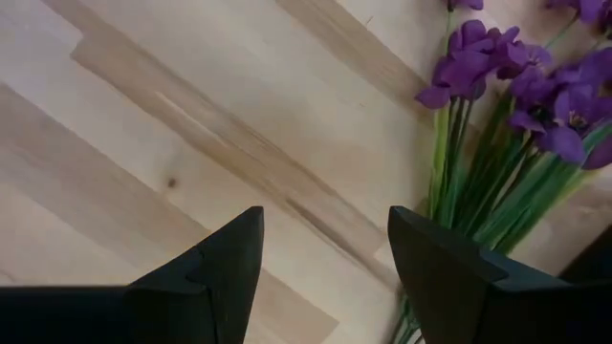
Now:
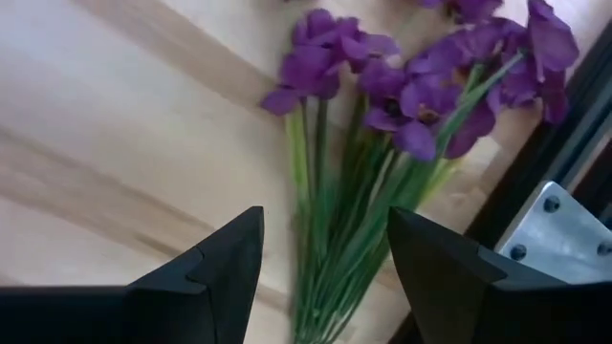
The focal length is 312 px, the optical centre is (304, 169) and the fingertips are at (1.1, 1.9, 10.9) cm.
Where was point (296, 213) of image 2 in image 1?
[427, 197]
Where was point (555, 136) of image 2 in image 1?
out of view
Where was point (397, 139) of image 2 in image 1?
[545, 140]
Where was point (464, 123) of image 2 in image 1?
[608, 137]
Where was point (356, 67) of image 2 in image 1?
[511, 72]
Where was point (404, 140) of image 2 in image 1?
[552, 142]
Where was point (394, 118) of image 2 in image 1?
[540, 122]
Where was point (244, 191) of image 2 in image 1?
[382, 173]
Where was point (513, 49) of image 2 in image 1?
out of view
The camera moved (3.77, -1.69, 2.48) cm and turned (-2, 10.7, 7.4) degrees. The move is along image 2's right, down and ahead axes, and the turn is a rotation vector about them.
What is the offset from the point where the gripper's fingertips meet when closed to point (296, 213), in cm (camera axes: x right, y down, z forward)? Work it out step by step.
Same point in image 1: (427, 197)
Lens distortion: small
Without the rotation = (427, 197) rotated by (2, -10.7, -7.4) degrees = (365, 173)
Disparity in x = 365 - 296 = 69 px
Pixels from centre = 365 - 304 = 61 px
Depth = (focal length * move right - pixels from centre * move ahead) / disparity = (312 * 3.77 - 61 * 2.48) / 69 = (1176.24 - 151.28) / 69 = 1024.96 / 69 = 14.9 cm
Right of the camera = (x - centre x) * depth / focal length = (296 - 304) * 14.9 / 312 = -0.4 cm
Down from the camera = (y - centre y) * depth / focal length = (213 - 169) * 14.9 / 312 = 2.1 cm
Offset = (right, down, depth) - fingertips = (-0.4, 2.1, 14.9) - (1.1, 1.9, 10.9) = (-1.5, 0.2, 4.0) cm
Would the fingertips close on that exact spot? no
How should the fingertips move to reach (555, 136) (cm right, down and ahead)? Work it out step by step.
Same point in image 1: out of view, so can't triangulate
Depth by eye: about 17.0 cm
Right of the camera: about 13.9 cm
Down from the camera: about -1.8 cm
Offset = (right, down, depth) - fingertips = (13.9, -1.8, 17.0) - (1.1, 1.9, 10.9) = (12.8, -3.7, 6.1) cm
Would the fingertips close on that exact spot? no
